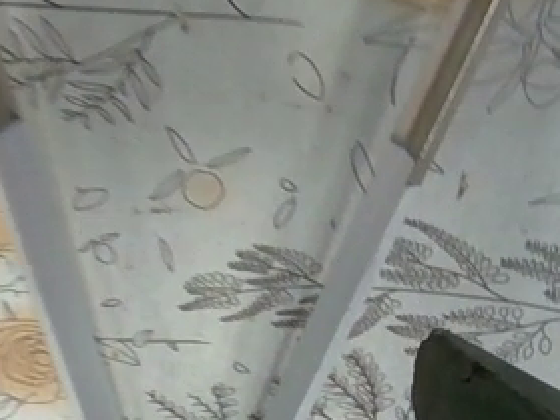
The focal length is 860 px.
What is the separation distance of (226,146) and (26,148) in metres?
0.04

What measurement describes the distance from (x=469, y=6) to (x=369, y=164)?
0.123ft

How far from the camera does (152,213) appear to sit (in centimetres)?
19.4

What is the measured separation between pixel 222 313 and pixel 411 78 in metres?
0.07

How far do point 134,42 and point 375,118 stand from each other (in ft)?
0.17

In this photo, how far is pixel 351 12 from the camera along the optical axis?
176mm

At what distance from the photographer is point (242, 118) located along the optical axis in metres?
0.18

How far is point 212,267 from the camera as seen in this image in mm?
200

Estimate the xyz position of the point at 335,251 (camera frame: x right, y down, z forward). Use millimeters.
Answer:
(12, 10, 199)

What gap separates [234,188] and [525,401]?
3.73 inches

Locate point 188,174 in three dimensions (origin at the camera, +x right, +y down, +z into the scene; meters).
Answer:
(-0.021, -0.008, 0.190)

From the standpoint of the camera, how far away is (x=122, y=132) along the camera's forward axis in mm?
185

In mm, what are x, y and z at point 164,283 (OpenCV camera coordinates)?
(-28, 17, 202)

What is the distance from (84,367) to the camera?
211 millimetres

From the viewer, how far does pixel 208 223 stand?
19.5 centimetres

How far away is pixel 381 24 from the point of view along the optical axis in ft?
0.58

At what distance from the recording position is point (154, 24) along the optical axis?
176 millimetres

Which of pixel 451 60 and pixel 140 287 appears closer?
pixel 451 60

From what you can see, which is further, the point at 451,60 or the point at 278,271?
the point at 278,271

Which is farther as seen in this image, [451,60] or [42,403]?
[42,403]

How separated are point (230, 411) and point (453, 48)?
0.339 ft
